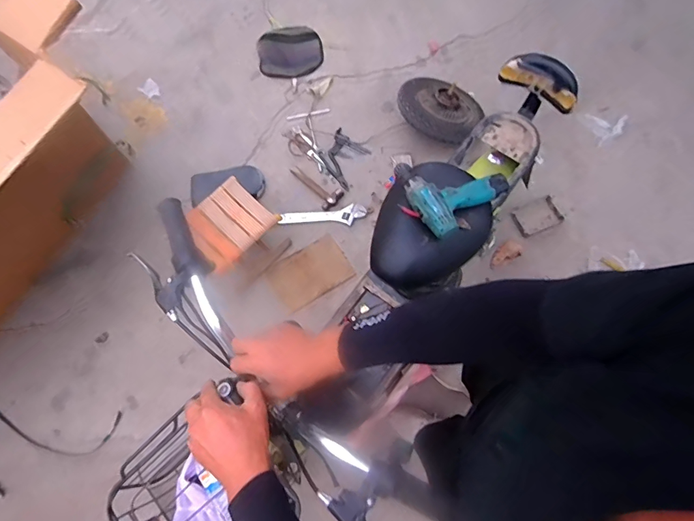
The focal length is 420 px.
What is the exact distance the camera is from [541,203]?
1.567 metres

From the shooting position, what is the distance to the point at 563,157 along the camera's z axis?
5.711 feet

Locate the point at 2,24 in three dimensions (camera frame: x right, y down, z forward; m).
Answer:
(-0.973, -0.667, 1.197)

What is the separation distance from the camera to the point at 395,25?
71.65 inches

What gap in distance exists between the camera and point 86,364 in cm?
150.6

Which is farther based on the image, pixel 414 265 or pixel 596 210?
pixel 596 210

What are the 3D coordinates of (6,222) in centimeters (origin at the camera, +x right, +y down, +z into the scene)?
(-124.6, -13.7, 154.7)

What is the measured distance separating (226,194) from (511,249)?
3.367 ft

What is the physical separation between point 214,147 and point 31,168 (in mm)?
631

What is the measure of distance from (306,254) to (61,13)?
3.345 ft

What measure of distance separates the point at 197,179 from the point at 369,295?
857 millimetres

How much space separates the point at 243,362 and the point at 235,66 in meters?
1.663

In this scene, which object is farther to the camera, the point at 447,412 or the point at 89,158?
the point at 89,158

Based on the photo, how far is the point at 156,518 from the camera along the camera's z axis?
891 millimetres

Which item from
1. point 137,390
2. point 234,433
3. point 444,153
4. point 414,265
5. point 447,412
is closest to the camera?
point 234,433

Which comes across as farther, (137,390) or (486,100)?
(486,100)

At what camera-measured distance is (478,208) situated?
85.3 cm

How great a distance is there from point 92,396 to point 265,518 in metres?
1.319

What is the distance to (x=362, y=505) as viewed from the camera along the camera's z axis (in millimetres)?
480

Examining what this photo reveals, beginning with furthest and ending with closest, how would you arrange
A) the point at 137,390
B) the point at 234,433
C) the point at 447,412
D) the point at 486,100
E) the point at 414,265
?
the point at 486,100, the point at 137,390, the point at 447,412, the point at 414,265, the point at 234,433

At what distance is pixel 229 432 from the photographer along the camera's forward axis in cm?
48.8

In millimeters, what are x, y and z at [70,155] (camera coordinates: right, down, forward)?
(-1002, -380, 1535)

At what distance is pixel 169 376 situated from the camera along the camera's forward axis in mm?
1464
